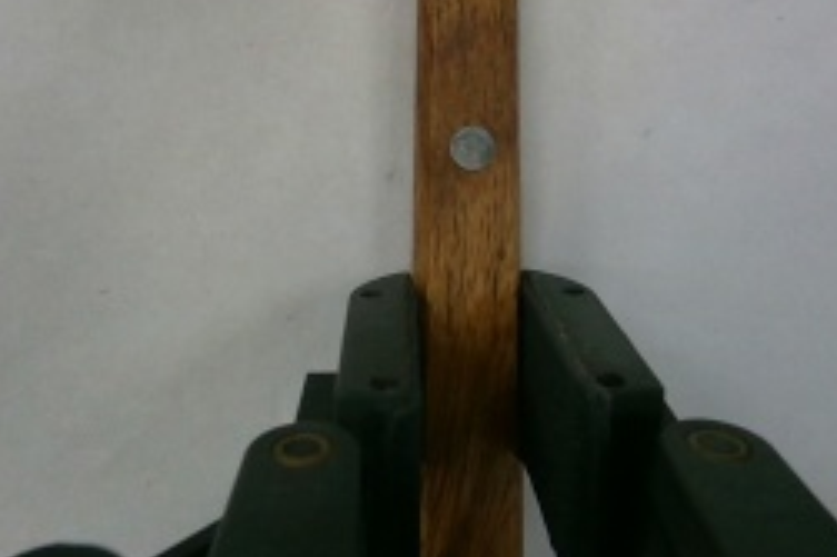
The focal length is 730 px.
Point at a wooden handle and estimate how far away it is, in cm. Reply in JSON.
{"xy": [468, 65], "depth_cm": 8.6}
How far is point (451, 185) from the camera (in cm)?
8.6
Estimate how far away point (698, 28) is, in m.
0.11
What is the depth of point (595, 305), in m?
0.08
